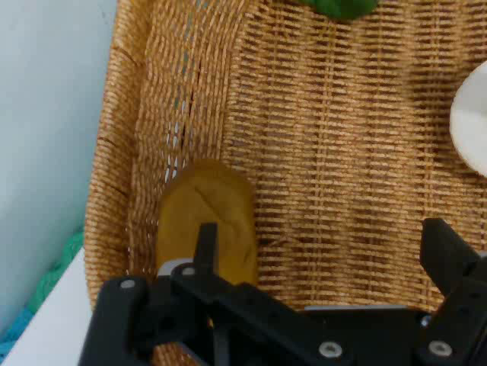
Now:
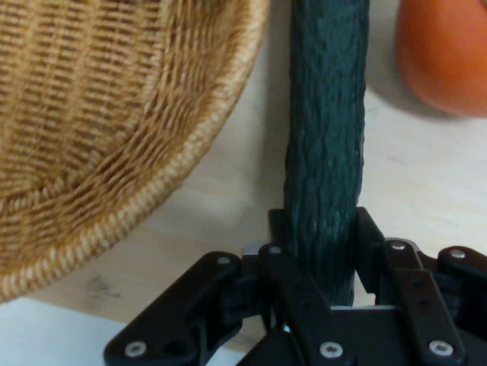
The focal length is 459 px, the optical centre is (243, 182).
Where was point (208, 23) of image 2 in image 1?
out of view
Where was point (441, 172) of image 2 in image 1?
out of view
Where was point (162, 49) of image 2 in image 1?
out of view
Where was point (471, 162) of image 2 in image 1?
out of view
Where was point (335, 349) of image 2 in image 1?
on the gripper
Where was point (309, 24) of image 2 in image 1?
out of view
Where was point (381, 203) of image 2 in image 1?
out of view
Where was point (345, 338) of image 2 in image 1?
on the gripper
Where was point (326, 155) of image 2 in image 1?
out of view
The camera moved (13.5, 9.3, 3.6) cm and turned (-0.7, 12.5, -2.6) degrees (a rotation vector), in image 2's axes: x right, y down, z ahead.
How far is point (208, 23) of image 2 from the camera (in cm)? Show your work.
In image 1: out of view, so can't triangulate
Depth by eye ≈ 22.6 cm
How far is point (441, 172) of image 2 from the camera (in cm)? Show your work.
In image 1: out of view, so can't triangulate
Depth by eye ≈ 23.6 cm
